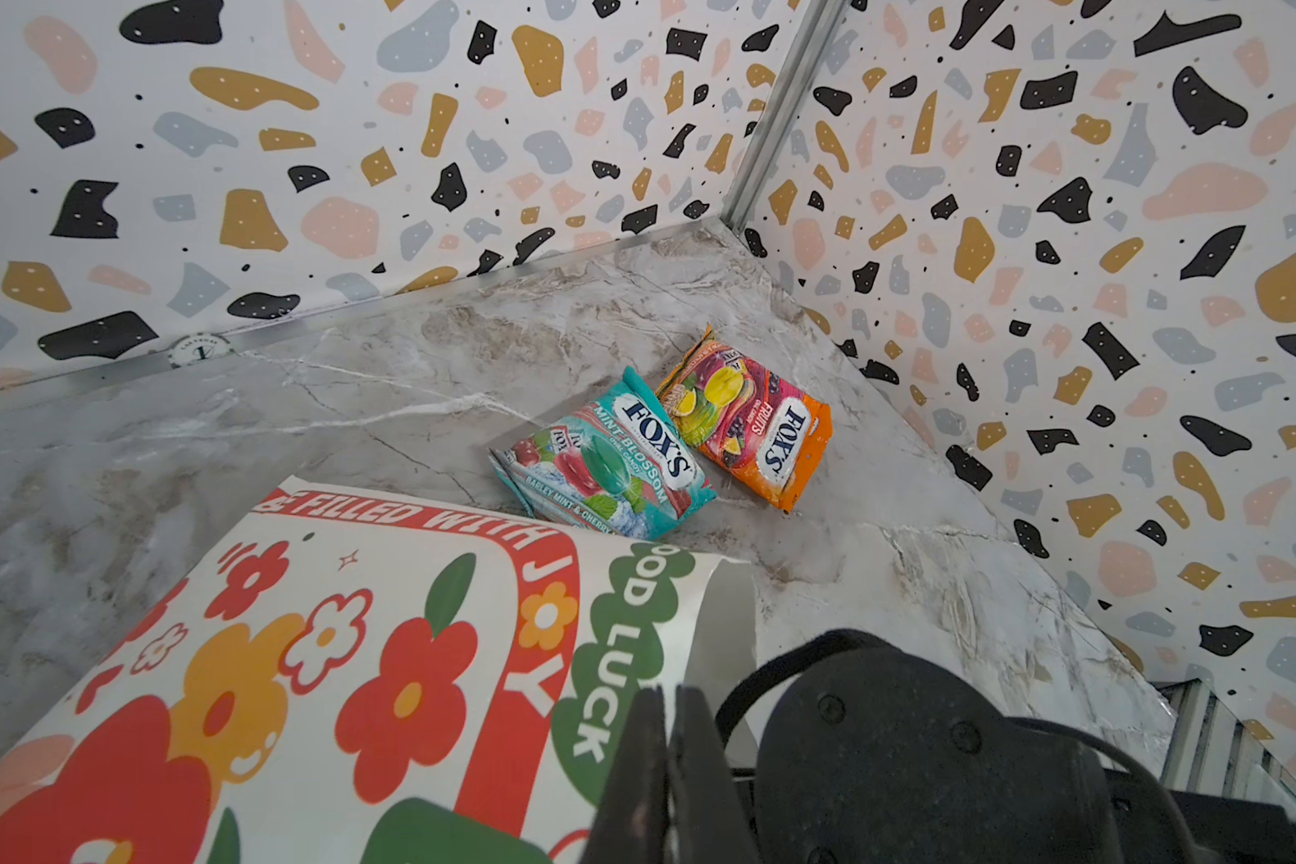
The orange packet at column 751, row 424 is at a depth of 51 centimetres.
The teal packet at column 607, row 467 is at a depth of 43 centimetres.
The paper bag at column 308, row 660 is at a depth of 18 centimetres.
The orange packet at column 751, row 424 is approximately 16 centimetres in width.
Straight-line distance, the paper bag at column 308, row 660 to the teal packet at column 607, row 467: 27 centimetres.
